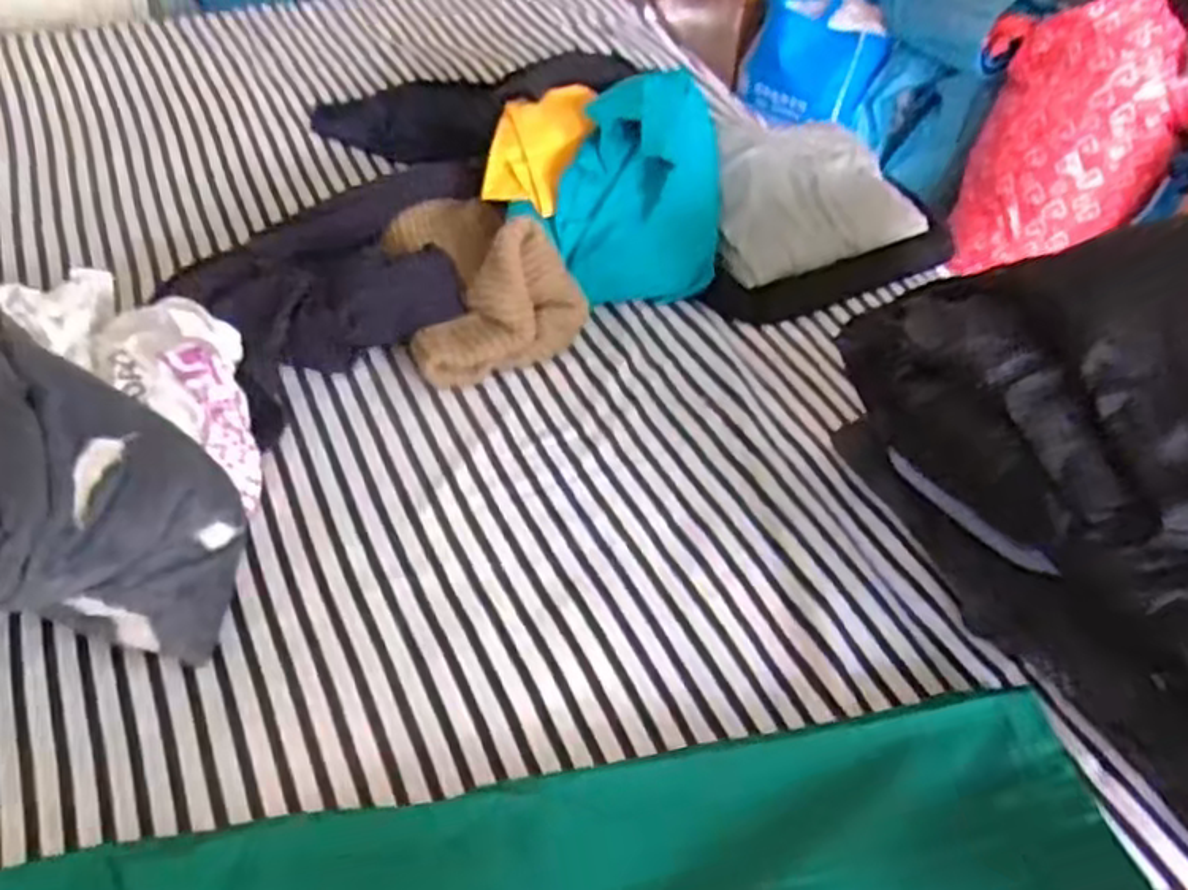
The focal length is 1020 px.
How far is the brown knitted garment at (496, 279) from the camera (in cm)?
92.5
